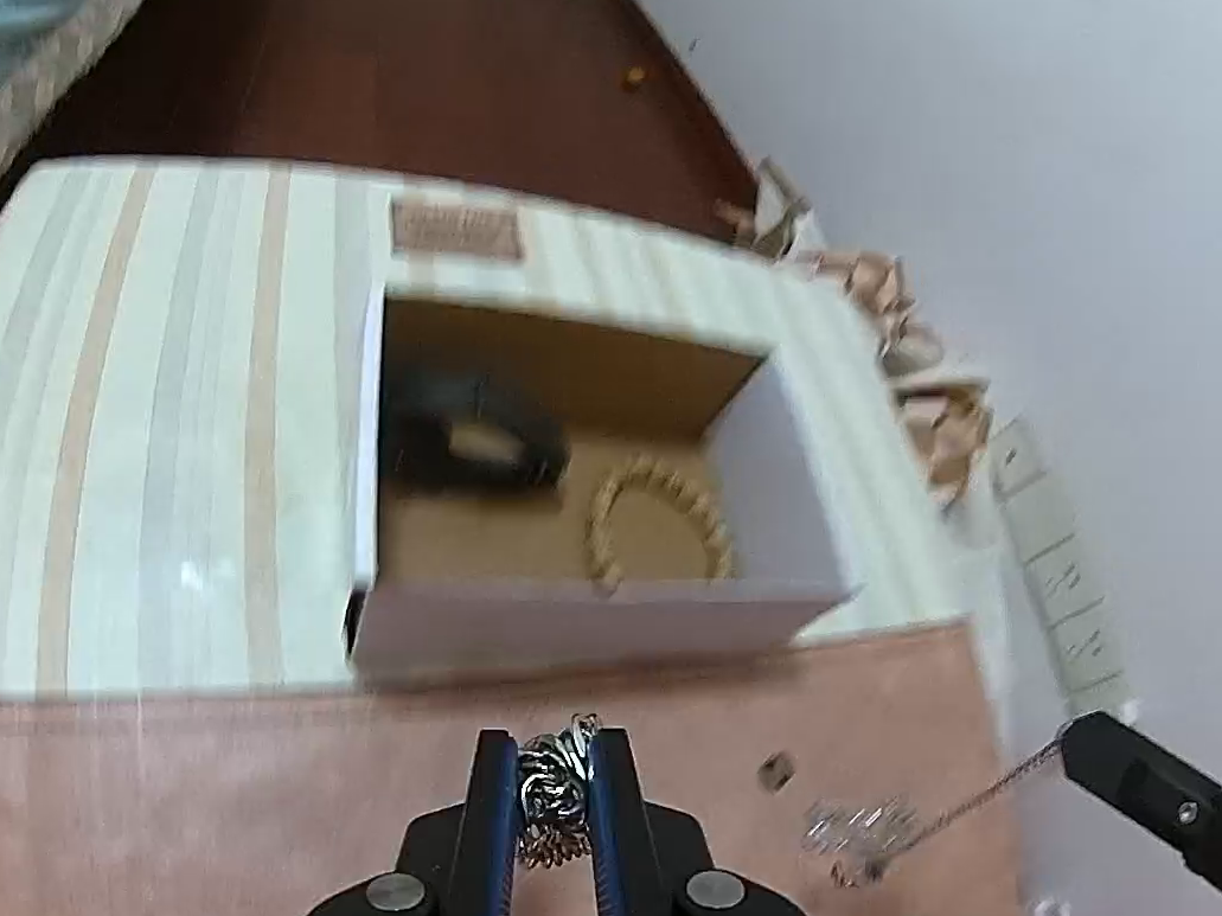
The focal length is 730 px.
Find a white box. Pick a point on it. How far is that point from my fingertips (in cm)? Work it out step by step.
Where the fingertips would meet: pixel (545, 749), depth: about 13.1 cm
White box: pixel (433, 597), depth: about 20.8 cm
Forward = object depth - fingertip depth = 20.8 - 13.1 = 7.7 cm
Right of the fingertips: about -3.3 cm
Down from the fingertips: about -2.4 cm
Distance = sqrt(forward^2 + right^2 + down^2) = sqrt(7.7^2 + (-3.3)^2 + (-2.4)^2) = 8.7 cm
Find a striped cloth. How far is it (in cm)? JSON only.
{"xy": [110, 491], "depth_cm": 25.2}
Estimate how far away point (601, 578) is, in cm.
30.3
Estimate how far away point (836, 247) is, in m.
1.094
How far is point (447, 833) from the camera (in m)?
0.096
